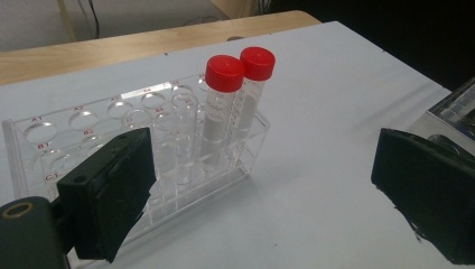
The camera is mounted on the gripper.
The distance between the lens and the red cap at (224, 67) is 129 millimetres.
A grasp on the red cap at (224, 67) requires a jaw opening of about 19 millimetres.
